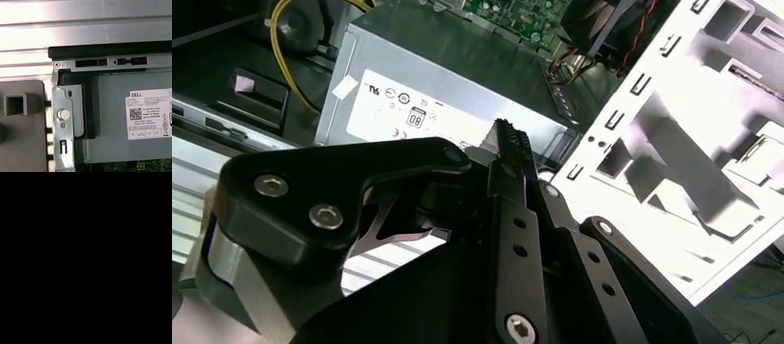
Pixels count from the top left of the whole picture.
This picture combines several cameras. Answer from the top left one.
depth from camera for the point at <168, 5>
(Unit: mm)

Maybe 375 millimeters.

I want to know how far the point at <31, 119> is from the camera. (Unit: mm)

Its depth is about 395 millimeters.

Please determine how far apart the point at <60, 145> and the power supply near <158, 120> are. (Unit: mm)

I'd say 86 millimeters.

